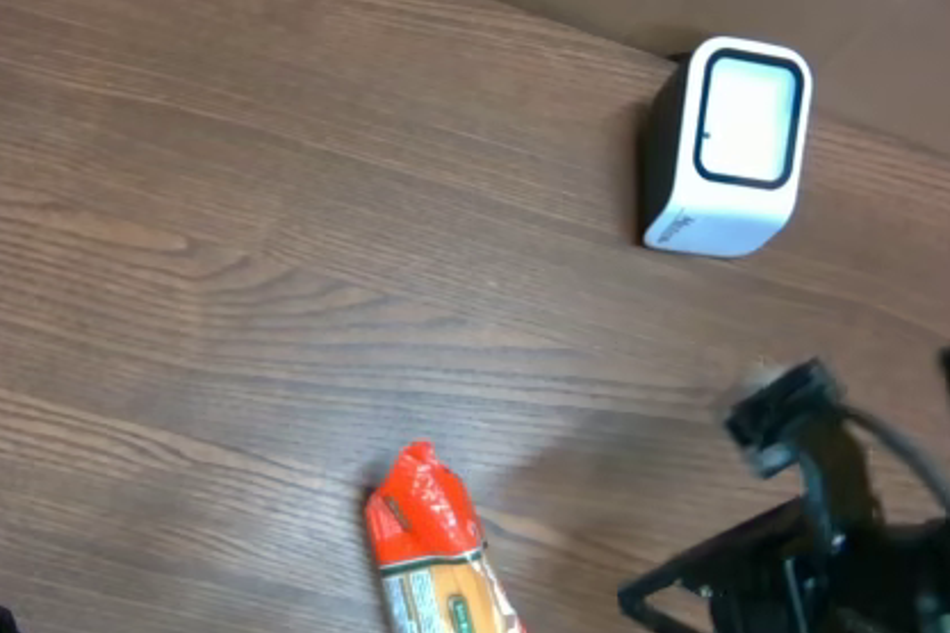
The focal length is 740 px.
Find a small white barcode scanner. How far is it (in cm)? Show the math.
Location: (730, 105)
Edges: (706, 253), (737, 39)
Span in the image = √((737 - 706)² + (253 - 39)²) = 216 px
Actual span ≈ 13.8 cm
Distance = focal length × actual span / span in the image = 740 × 13.8 / 216 = 47.3 cm
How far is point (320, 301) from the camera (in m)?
0.474
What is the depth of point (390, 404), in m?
0.468
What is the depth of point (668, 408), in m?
0.505
